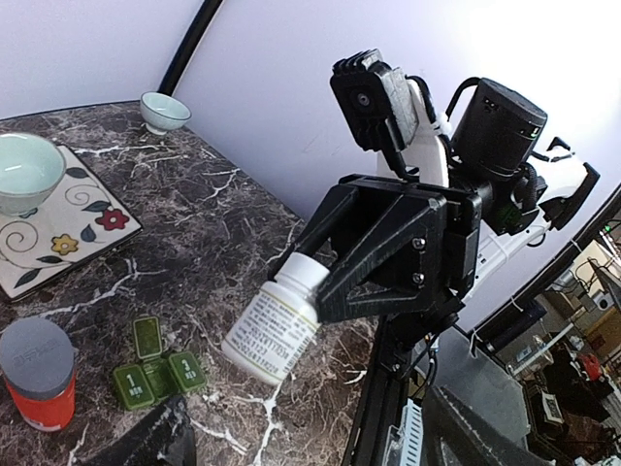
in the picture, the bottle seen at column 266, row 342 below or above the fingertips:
Above
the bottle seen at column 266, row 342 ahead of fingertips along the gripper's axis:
1.6 inches
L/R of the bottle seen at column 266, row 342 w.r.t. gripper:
Left
